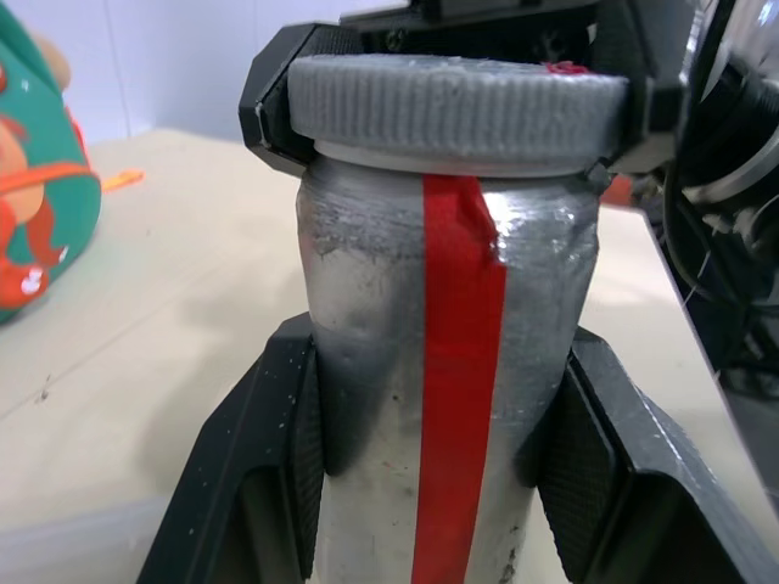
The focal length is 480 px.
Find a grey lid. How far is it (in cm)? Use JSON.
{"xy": [436, 108], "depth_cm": 5.5}
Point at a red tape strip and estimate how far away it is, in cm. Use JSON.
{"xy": [464, 279], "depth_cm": 5.9}
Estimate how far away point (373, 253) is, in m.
0.06
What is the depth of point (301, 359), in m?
0.07
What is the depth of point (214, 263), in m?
0.42
